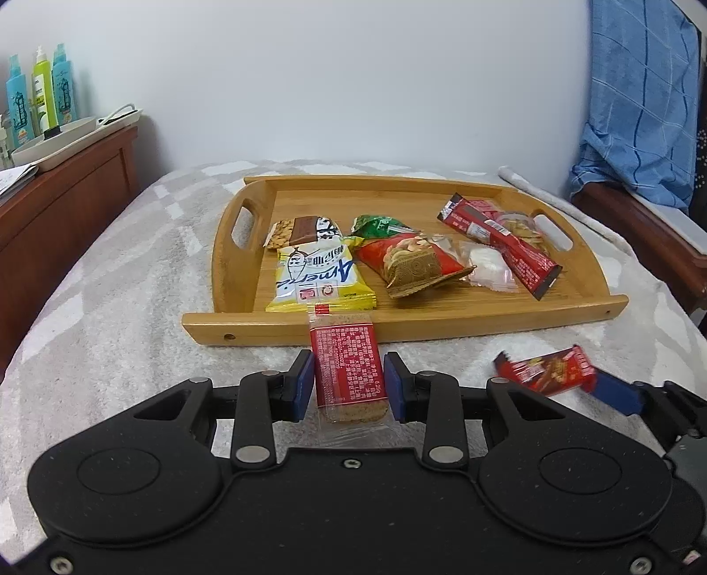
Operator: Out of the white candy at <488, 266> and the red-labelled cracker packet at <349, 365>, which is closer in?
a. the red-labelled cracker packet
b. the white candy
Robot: a.
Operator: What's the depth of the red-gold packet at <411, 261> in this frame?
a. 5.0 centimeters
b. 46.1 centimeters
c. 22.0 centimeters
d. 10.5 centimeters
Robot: c.
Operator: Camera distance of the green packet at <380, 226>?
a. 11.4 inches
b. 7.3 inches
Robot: a.
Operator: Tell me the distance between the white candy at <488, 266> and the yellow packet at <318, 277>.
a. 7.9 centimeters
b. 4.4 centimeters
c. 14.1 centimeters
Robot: c.
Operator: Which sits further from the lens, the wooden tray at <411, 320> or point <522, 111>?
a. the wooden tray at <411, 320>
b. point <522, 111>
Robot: b.
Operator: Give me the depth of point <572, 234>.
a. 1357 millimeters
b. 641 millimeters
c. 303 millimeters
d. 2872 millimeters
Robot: c.
